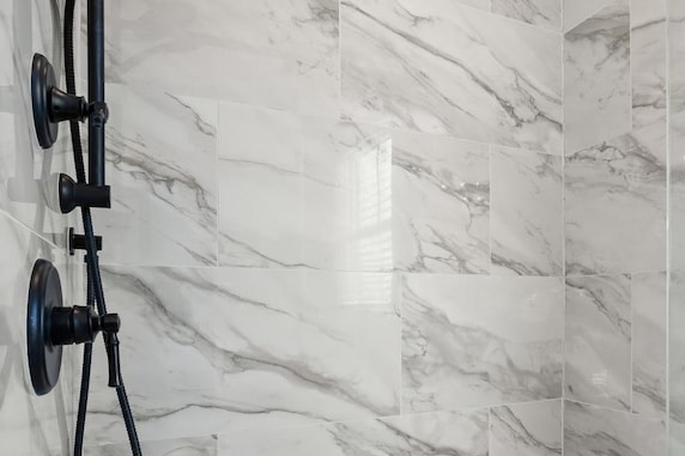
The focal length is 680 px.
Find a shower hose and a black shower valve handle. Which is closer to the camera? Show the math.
Shower hose: at (88, 348), depth ~ 96.6 cm
Black shower valve handle: at (80, 324), depth ~ 81.8 cm
Compare the depths: 81.8 < 96.6
Answer: black shower valve handle
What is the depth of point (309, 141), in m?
1.357
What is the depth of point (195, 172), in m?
1.257
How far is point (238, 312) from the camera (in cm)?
129.3
